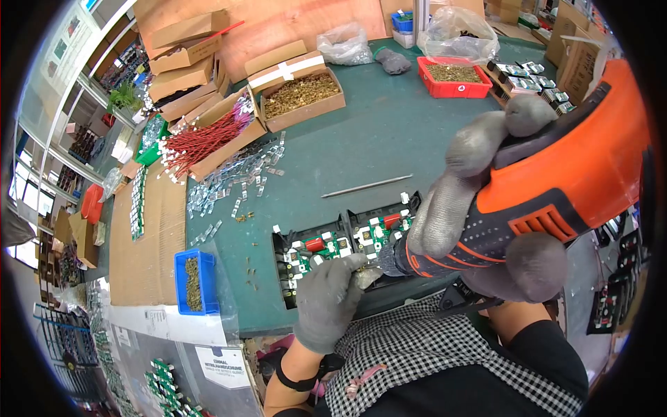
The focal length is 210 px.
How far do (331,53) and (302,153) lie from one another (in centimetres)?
32.3

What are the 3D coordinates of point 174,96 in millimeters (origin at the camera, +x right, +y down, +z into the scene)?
(-504, -333, 495)

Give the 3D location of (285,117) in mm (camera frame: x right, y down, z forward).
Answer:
(-110, -202, 493)

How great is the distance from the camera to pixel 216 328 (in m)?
0.37

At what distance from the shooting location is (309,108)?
487 millimetres

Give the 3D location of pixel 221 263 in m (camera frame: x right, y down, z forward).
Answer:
(-0.244, 0.142, 0.422)

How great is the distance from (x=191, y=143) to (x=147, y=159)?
408mm

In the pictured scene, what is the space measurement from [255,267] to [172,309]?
12.30 inches

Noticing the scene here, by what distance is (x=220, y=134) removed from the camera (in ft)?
1.48

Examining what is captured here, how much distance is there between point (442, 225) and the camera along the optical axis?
90 mm

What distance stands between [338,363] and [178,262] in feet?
1.34

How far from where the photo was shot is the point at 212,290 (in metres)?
0.40

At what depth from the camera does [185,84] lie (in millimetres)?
469

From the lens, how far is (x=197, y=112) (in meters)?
0.59

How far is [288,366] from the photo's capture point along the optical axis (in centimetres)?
23.1

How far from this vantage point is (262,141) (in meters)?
0.52
